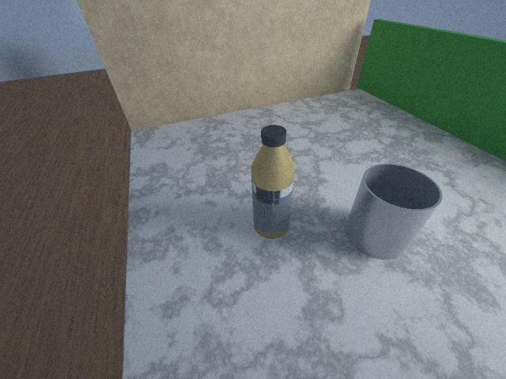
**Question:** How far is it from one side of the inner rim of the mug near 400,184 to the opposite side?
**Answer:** 8.5cm

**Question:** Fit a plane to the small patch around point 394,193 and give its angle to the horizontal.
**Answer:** 90°

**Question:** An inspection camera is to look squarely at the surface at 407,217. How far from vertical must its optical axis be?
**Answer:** 90°

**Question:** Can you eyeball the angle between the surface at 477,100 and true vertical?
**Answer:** 0°

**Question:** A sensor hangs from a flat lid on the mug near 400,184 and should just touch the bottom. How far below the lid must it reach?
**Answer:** 10.3cm

